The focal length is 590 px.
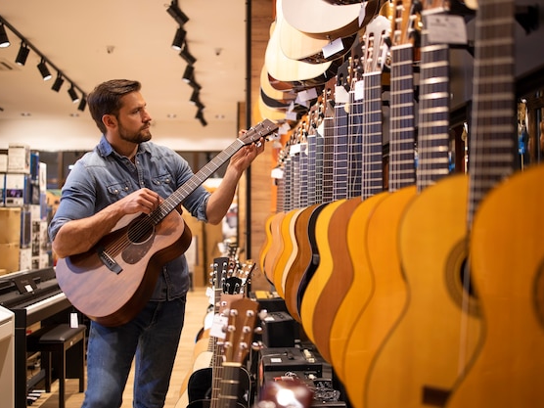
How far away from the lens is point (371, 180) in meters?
1.59

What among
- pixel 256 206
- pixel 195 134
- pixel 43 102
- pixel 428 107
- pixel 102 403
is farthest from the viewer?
pixel 195 134

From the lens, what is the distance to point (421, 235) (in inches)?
42.7

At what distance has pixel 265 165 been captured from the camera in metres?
6.10

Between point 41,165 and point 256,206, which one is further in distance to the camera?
point 41,165

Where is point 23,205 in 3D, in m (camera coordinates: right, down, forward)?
(-3.61, 0.03, 8.69)

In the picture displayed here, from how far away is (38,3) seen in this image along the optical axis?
6.65 metres

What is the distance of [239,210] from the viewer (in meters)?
8.74

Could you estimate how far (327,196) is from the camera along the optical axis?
231cm

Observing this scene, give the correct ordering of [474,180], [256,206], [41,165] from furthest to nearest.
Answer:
[41,165]
[256,206]
[474,180]

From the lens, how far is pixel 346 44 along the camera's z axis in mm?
2229

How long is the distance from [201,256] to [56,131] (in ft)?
15.4

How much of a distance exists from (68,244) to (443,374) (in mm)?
1742

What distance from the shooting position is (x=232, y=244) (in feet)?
21.7

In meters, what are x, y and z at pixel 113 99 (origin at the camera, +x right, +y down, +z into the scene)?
(-0.68, -0.45, 2.54)

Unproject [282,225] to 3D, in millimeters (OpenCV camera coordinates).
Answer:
(48, 100, 2761)

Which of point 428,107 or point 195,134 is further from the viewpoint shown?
point 195,134

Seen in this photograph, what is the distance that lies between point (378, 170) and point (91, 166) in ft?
4.54

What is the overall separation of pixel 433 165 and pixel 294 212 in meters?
1.44

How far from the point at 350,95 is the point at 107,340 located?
137 centimetres

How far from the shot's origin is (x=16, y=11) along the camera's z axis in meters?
6.93

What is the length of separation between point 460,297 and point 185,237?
5.35 feet

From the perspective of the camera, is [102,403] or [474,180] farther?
[102,403]
